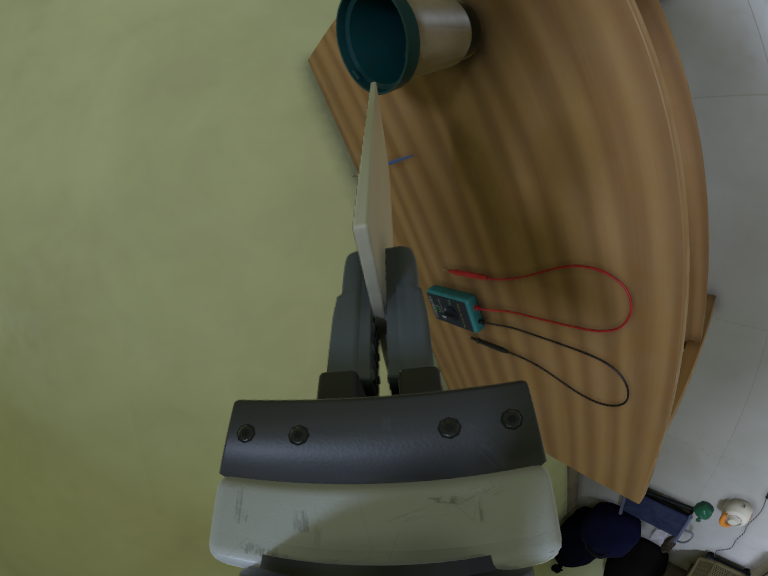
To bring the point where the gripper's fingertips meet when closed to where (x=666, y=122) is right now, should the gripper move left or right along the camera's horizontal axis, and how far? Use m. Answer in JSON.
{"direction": "right", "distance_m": 0.223}

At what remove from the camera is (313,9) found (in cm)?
55.8

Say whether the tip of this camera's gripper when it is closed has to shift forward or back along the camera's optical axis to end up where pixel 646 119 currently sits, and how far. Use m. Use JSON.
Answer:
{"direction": "forward", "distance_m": 0.058}

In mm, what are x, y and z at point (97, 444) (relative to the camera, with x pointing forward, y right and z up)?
(477, -616, -336)

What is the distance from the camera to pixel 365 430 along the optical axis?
0.211ft

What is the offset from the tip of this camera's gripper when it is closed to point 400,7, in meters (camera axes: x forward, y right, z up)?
(0.066, 0.014, 0.208)

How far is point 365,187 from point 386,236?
52 millimetres

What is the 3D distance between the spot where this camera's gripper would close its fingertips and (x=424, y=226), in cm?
45.1

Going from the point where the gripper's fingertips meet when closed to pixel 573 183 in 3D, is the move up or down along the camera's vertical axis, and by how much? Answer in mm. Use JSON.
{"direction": "up", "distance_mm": 95}

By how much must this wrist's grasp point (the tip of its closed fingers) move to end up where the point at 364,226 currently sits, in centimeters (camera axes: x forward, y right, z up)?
(-5.0, -0.4, 0.6)

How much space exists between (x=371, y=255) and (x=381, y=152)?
11.7 centimetres

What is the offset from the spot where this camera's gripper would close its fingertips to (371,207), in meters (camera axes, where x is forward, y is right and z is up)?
(-0.038, -0.003, 0.014)

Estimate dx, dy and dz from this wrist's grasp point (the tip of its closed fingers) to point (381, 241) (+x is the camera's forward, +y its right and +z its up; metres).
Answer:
(-0.016, 0.000, 0.007)

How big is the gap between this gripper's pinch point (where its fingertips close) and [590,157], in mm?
256

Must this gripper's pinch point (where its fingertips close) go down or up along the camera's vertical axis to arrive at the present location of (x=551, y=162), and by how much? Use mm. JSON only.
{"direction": "up", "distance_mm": 119}

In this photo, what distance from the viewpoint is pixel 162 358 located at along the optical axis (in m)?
0.543

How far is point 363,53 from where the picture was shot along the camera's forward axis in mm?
291

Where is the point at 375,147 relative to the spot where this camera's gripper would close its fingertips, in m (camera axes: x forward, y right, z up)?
(0.005, -0.003, 0.051)

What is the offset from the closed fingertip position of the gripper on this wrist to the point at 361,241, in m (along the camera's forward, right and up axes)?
(-0.047, -0.005, 0.003)

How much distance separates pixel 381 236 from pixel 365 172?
2.4 centimetres
